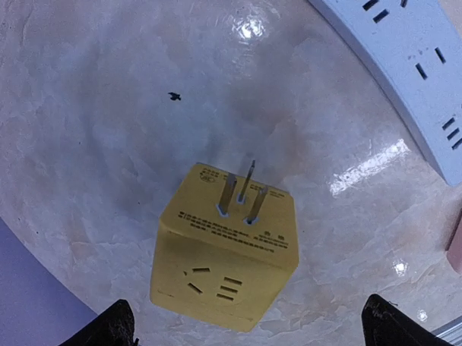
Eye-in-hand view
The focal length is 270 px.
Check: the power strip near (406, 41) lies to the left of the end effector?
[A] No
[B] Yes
[A] No
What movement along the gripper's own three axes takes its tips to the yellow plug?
0.8 centimetres to the left; 1.7 centimetres up; 1.6 centimetres forward
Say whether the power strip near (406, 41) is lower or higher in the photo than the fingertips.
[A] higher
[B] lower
[A] higher
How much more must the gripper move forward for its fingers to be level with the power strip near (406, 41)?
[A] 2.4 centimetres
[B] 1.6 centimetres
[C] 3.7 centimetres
[C] 3.7 centimetres
